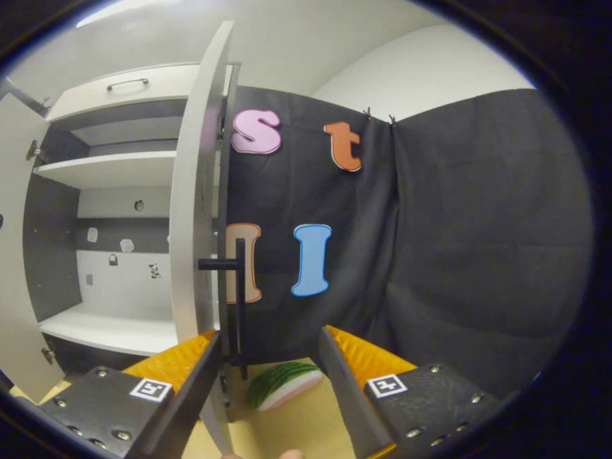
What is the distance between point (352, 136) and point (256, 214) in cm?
58.2

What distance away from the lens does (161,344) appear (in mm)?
354

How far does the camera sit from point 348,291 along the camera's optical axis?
0.892 m

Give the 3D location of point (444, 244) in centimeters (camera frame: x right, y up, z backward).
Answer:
(56.5, -6.0, -76.0)

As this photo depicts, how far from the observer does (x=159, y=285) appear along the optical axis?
1.825 ft

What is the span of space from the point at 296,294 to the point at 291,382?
0.385 m

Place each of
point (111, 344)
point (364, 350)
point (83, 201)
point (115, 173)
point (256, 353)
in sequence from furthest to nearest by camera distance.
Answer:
point (256, 353)
point (83, 201)
point (115, 173)
point (111, 344)
point (364, 350)

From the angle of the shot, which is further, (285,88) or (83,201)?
(285,88)

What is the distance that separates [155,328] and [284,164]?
0.756 m

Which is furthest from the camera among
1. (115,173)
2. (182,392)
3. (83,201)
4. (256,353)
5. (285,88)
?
(285,88)

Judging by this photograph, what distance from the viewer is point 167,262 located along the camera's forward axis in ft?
1.881

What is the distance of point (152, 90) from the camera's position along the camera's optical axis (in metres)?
0.304

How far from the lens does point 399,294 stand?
0.912 metres

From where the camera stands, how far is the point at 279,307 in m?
0.799

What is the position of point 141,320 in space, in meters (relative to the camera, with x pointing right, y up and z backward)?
(-0.474, -0.309, -0.458)

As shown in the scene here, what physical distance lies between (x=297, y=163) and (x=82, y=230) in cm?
82.9

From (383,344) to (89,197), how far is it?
1.482 metres

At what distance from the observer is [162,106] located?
0.352 m

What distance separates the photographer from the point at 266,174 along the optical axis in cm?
76.3

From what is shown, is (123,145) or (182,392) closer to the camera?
(182,392)

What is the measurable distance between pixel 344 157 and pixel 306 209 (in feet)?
1.013

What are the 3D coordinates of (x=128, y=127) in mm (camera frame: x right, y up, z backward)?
(-480, 347, -406)

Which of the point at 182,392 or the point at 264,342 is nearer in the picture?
the point at 182,392
